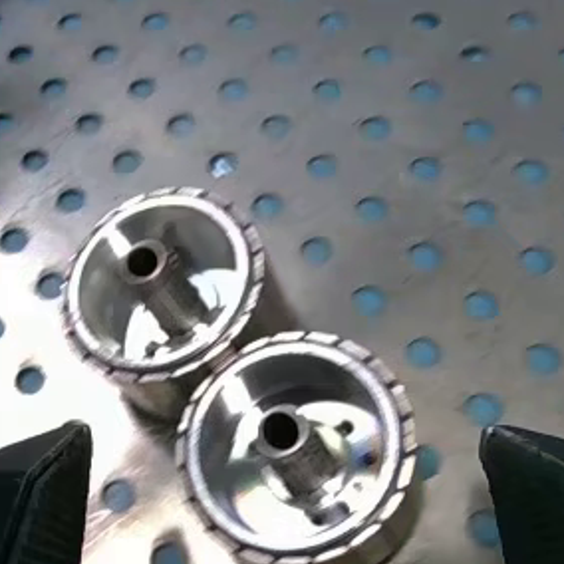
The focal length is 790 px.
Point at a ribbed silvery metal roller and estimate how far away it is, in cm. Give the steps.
Location: (298, 433)
Endpoints: (177, 462), (415, 454)
Size in pixels = √((415 - 177)² + (462 - 454)²) = 238 px
True size ≈ 3.4 cm
Distance from the camera = focal length · true size / size in pixels = 790 · 3.4 / 238 = 11.3 cm
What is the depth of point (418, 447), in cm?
13.6
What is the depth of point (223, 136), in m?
0.170
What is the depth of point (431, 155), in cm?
16.0
